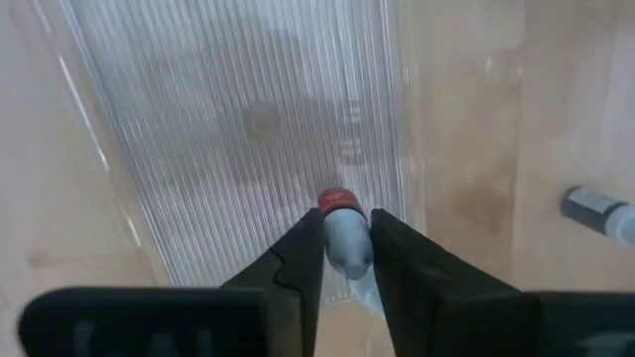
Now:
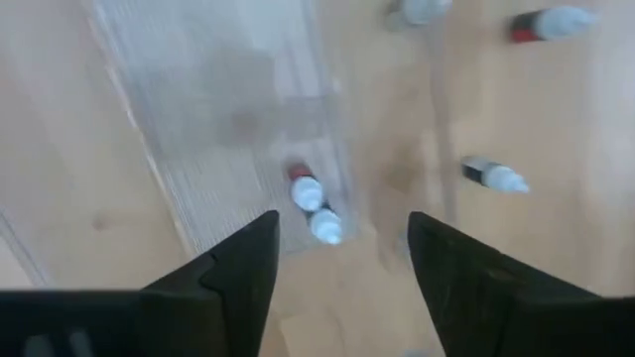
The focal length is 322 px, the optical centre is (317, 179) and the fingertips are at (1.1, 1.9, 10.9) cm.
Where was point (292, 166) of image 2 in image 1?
[326, 192]
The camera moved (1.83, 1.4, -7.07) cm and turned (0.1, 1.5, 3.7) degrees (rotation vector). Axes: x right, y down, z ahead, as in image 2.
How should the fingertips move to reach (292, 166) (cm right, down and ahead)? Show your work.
Same point in image 1: (326, 192)
Lens distortion: small
With the camera's turn undone = (326, 192) rotated by (-0.1, -1.5, -3.7) degrees = (318, 192)
Shift in x = 318 - 292 = 26 px
Pixels from centre = 318 - 317 = 1 px
Depth = (focal length * move right - pixels from centre * move ahead) / shift = (322 * 1.83 - 1 * (-7.07)) / 26 = (589.26 - (-7.07)) / 26 = 596.33 / 26 = 22.9 cm
Right of the camera = (x - centre x) * depth / focal length = (292 - 317) * 22.9 / 322 = -1.8 cm
Down from the camera = (y - centre y) * depth / focal length = (166 - 179) * 22.9 / 322 = -0.9 cm
From the fingertips = (right, down, depth) - fingertips = (-1.8, -0.9, 22.9) - (1.1, 1.9, 10.9) = (-2.9, -2.8, 12.0) cm
Is that point where the fingertips would close? no
